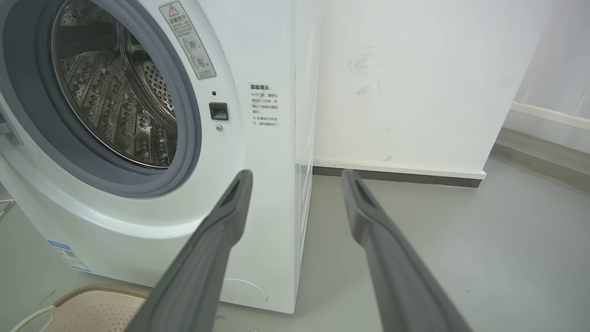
Please report the distance between the lens and point (122, 154). [centimetres] A rough figure will do. Number only.
48
Kindly provide the distance between point (172, 21) and point (512, 133). [centimetres] A rough figure will do. Number only.
170
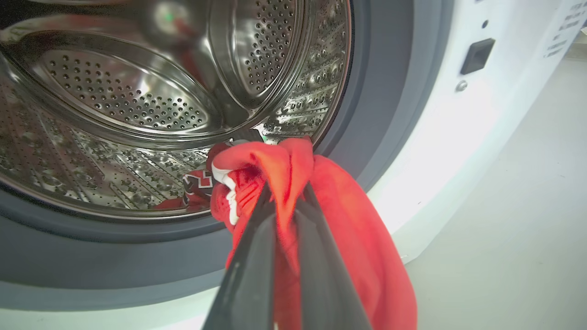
Please report the distance between the lens and point (372, 135). [centimetres] A rough figure will do. Number only.
19
Kindly provide the distance between point (518, 281) and point (266, 45). [centimetres] A rough figure will do. Number only.
73
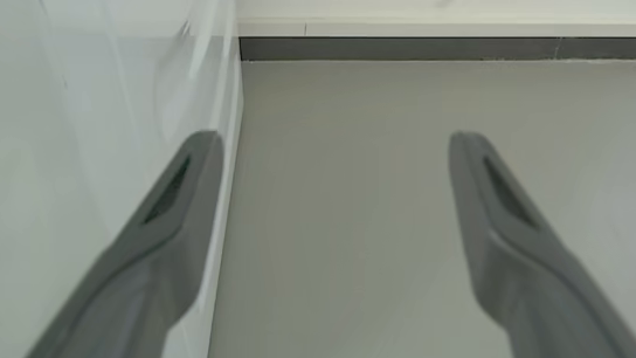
Please report the distance between the lens and point (21, 143). [centimetres] A rough figure will do. Number only.
23
Kindly provide the distance between point (142, 255) and point (157, 38). [centimetres] A rough figure will do. Number only.
29
